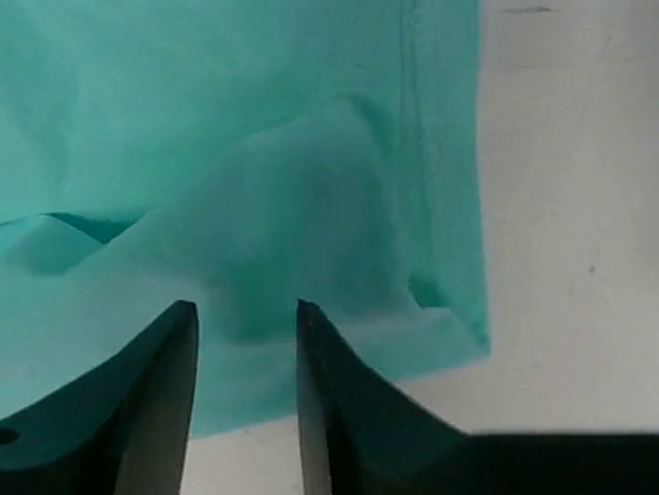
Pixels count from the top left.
- farther target (pixel (470,399), pixel (361,199)): Pixel (470,399)
- pixel (331,85) observed depth: 6.9 inches
- pixel (465,280)–pixel (470,399) distance: 1.7 inches
